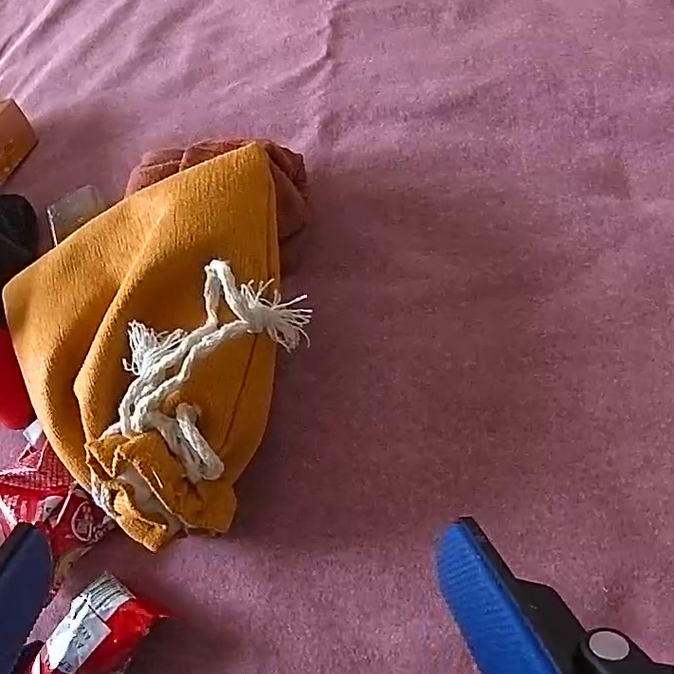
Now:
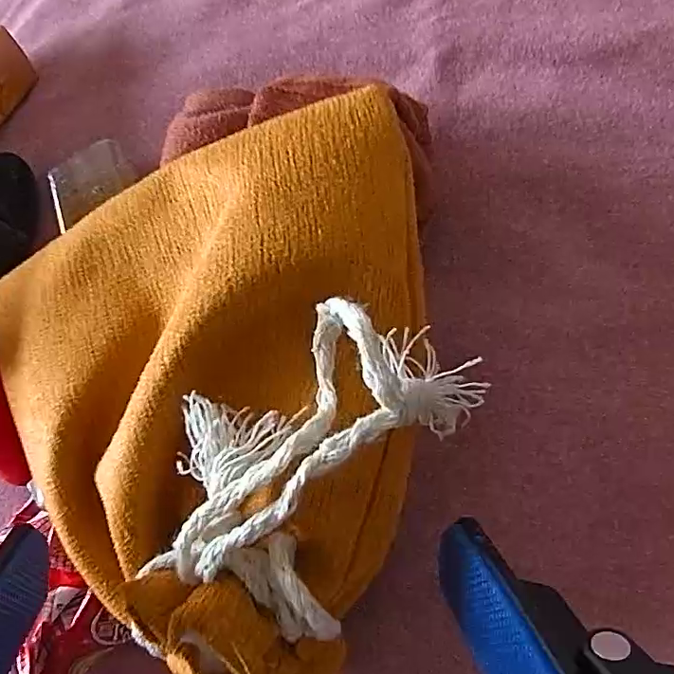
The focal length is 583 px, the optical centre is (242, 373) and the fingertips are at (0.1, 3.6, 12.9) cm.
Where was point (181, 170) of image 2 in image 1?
[135, 199]
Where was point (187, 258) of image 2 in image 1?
[135, 251]
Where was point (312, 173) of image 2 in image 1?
[208, 195]
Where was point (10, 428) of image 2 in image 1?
[16, 372]
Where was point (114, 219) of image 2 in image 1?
[92, 231]
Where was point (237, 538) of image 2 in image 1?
[155, 396]
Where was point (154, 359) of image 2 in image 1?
[111, 310]
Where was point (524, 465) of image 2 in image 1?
[368, 390]
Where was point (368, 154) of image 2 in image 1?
[243, 183]
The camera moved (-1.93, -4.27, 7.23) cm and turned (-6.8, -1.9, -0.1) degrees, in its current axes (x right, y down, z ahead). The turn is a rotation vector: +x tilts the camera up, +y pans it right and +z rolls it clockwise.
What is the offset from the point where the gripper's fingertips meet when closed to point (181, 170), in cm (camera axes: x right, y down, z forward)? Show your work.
Same point in image 1: (135, 199)
Lens distortion: small
Corrected for the turn = (135, 199) rotated by (6.8, 1.9, 0.1) degrees = (151, 122)
Shift in y = 122 - 170 = -48 px
Pixels from centre = 122 - 373 = -251 px
Depth = (focal length * move down - pixels from centre * move ahead) / shift = (583 * (-4.27) - (-251) * 7.23) / (-48) = (-2489.41 - (-1814.73)) / (-48) = -674.68 / (-48) = 14.1 cm
Right of the camera: about -1.6 cm
Down from the camera: about -5.2 cm
From the fingertips = (right, down, depth) - fingertips = (-1.6, -5.2, 14.1) - (0.1, 3.6, 12.9) = (-1.7, -8.8, 1.2) cm
Between the fingers? no
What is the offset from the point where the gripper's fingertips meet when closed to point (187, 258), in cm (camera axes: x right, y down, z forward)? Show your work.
Same point in image 1: (135, 251)
Lens distortion: small
Corrected for the turn = (135, 251) rotated by (6.8, 1.9, 0.1) degrees = (152, 177)
Shift in y = 177 - 258 = -81 px
Pixels from centre = 177 - 373 = -196 px
Depth = (focal length * move down - pixels from centre * move ahead) / shift = (583 * (-4.27) - (-196) * 7.23) / (-81) = (-2489.41 - (-1417.08)) / (-81) = -1072.33 / (-81) = 13.2 cm
Right of the camera = (x - centre x) * depth / focal length = (187 - 242) * 13.2 / 583 = -1.2 cm
Down from the camera = (y - centre y) * depth / focal length = (258 - 373) * 13.2 / 583 = -2.6 cm
From the fingertips = (right, down, depth) - fingertips = (-1.2, -2.6, 13.2) - (0.1, 3.6, 12.9) = (-1.3, -6.2, 0.3) cm
Between the fingers? no
